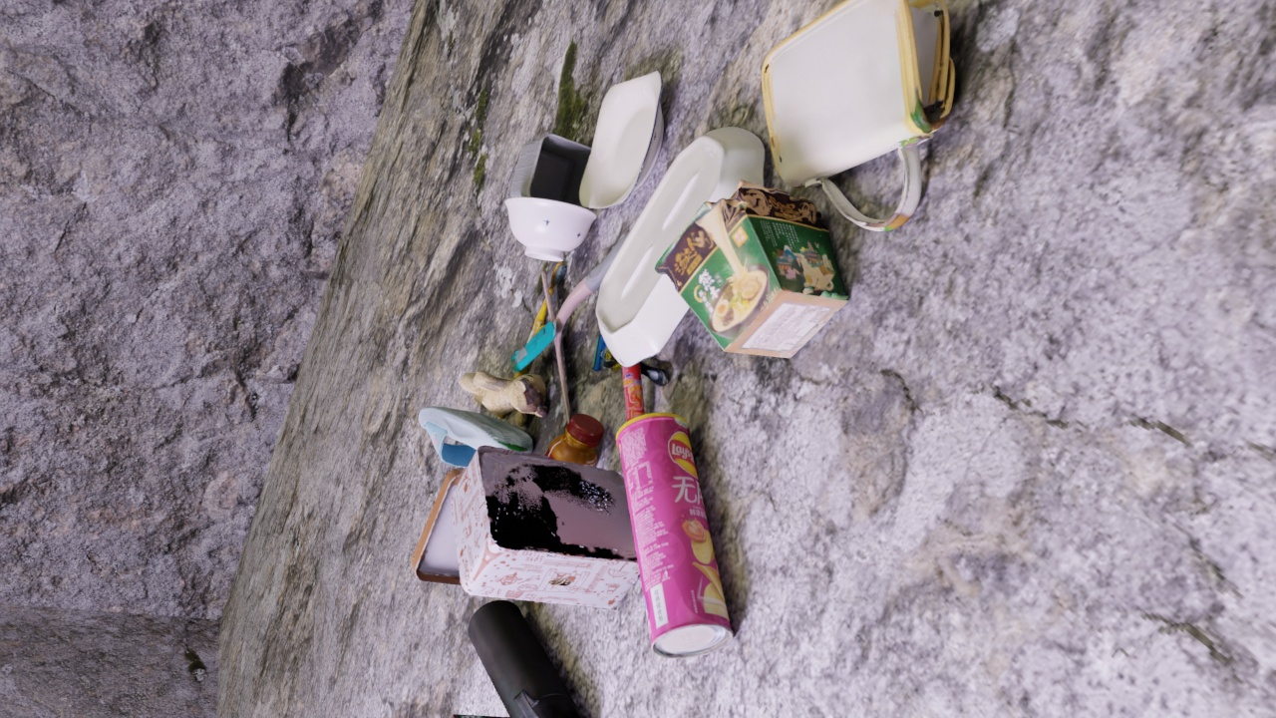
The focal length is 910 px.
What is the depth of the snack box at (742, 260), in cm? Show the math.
Edges: (706, 204), (814, 335)
True span ~ 14.0 cm
Span in the image = sqrt((814 - 706)**2 + (335 - 204)**2) = 170 px
Depth = focal length * true span / span in the image = 910 * 14.0 / 170 = 74.9 cm
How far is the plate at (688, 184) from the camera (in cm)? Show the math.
Edges: (747, 130), (614, 359)
True span ~ 26.6 cm
Span in the image = sqrt((747 - 614)**2 + (359 - 130)**2) = 265 px
Depth = focal length * true span / span in the image = 910 * 26.6 / 265 = 91.3 cm
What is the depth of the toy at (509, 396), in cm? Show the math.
Edges: (460, 386), (547, 392)
True span ~ 11.6 cm
Span in the image = sqrt((547 - 460)**2 + (392 - 386)**2) = 87 px
Depth = focal length * true span / span in the image = 910 * 11.6 / 87 = 121.3 cm
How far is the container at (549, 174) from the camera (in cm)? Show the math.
Edges: (516, 163), (583, 174)
True span ~ 9.1 cm
Span in the image = sqrt((583 - 516)**2 + (174 - 163)**2) = 68 px
Depth = focal length * true span / span in the image = 910 * 9.1 / 68 = 121.8 cm
